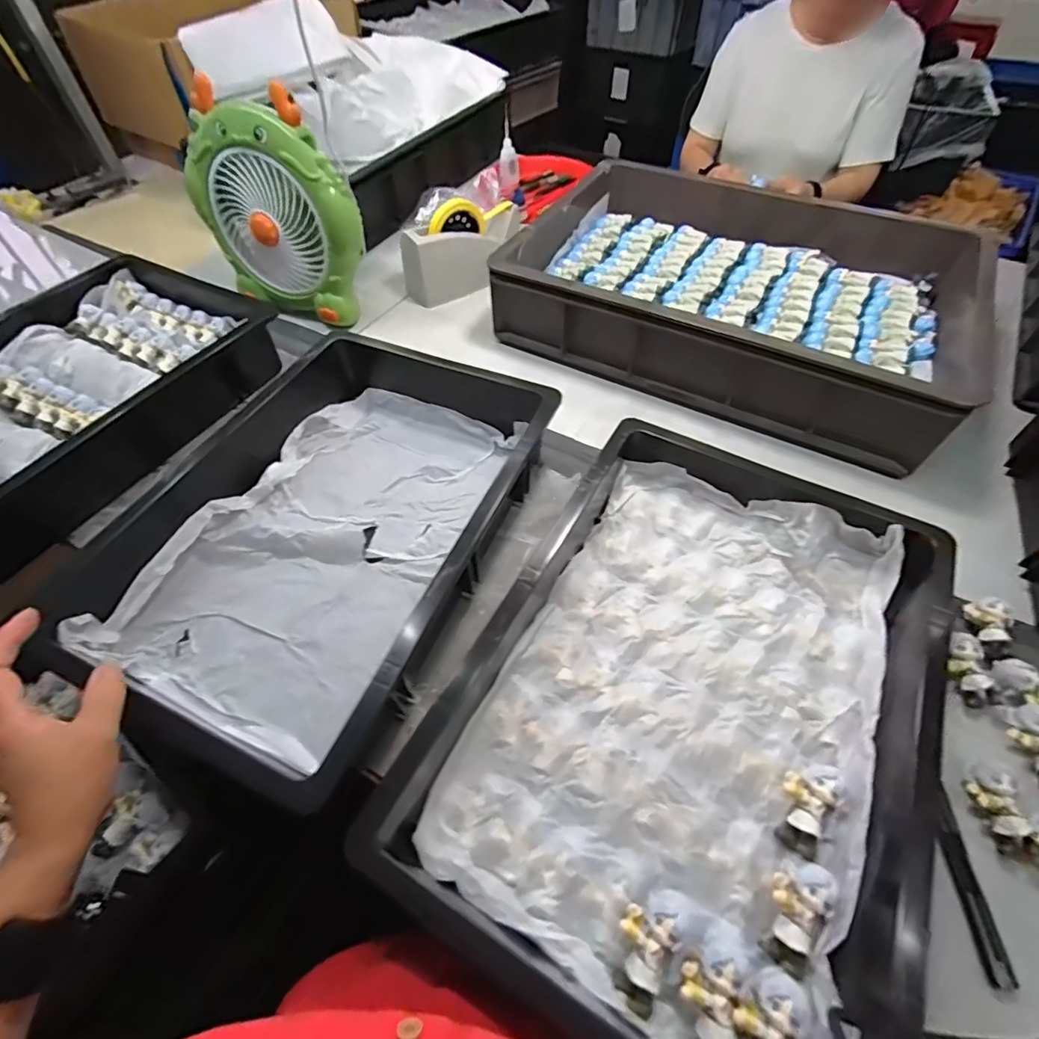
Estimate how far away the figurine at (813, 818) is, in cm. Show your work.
Endpoints: (819, 766), (805, 859)
Actual span ~ 6.6 cm
Span in pixels = sqrt((819 - 805)**2 + (859 - 766)**2) = 94 px
Focal length ~ 490 px
Distance from the camera = focal length * actual span / span in pixels = 490 * 6.6 / 94 = 34.4 cm
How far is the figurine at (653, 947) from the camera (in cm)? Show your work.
Endpoints: (664, 889), (645, 1021)
Actual span ~ 8.2 cm
Span in pixels = sqrt((664 - 645)**2 + (1021 - 889)**2) = 133 px
Distance from the camera = focal length * actual span / span in pixels = 490 * 8.2 / 133 = 30.2 cm
